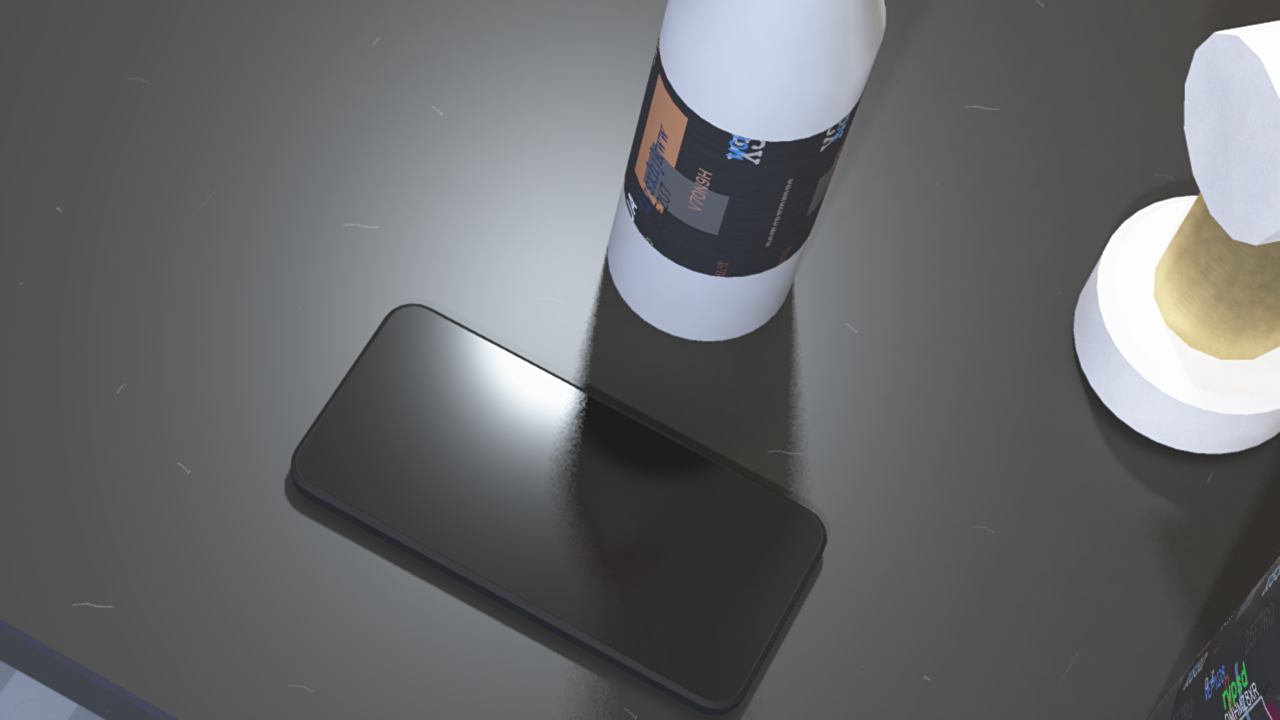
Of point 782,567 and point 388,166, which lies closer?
point 782,567

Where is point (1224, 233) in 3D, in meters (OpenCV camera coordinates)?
(0.170, -0.037, 0.797)

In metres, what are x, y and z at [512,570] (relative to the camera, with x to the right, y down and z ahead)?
(-0.037, 0.062, 0.805)

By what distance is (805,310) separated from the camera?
87.1cm

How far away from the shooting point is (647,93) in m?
0.791

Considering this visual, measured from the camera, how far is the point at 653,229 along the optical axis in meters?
0.820

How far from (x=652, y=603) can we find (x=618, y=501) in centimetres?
3.4

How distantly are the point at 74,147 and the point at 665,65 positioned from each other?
210 millimetres

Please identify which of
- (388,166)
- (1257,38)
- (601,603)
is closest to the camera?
(1257,38)

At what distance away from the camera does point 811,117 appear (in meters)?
0.754

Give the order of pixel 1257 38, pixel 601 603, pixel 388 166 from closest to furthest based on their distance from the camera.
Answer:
pixel 1257 38
pixel 601 603
pixel 388 166

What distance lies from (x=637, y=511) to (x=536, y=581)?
39 mm

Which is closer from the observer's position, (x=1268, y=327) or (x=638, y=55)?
(x=1268, y=327)

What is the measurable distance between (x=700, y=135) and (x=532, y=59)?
149mm

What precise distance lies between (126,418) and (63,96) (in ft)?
0.384

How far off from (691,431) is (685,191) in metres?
0.087

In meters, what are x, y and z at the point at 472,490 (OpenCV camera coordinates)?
(-0.050, 0.039, 0.815)

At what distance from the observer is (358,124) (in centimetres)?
88.1

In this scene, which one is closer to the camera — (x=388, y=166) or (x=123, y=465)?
(x=123, y=465)

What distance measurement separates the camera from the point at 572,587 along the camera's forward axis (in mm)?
805

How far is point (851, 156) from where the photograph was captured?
2.958ft

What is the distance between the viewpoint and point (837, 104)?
75.5cm

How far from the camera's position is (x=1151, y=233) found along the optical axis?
86.1 cm
